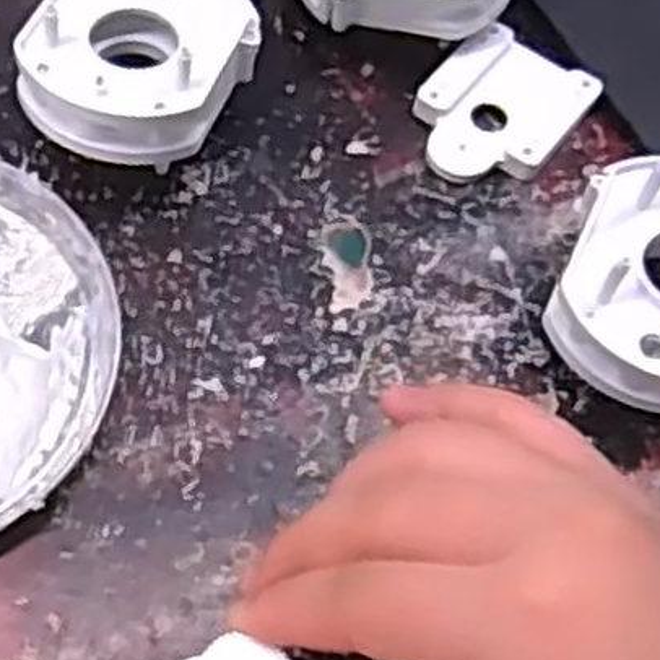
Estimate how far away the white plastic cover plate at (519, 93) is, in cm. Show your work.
Endpoints: (542, 55), (438, 176)
Real size ~ 5.0 cm
Size in the image = sqrt((542 - 438)**2 + (176 - 55)**2) = 160 px
Focal length ~ 1150 px
Distance = focal length * real size / size in the image = 1150 * 5.0 / 160 = 35.9 cm
